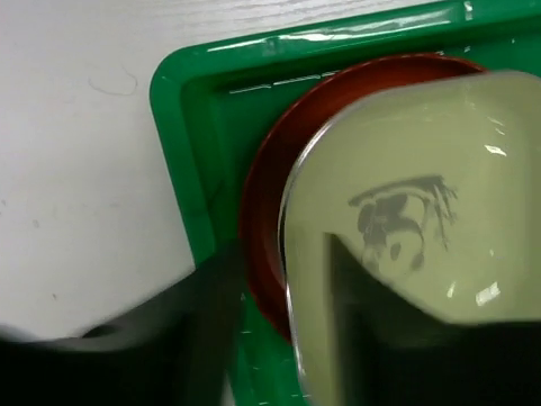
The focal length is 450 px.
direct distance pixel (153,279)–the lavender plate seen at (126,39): lavender plate not visible
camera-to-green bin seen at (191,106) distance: 7.3 inches
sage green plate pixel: (433,242)
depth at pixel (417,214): 8.1 inches
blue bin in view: false
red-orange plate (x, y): (262,218)
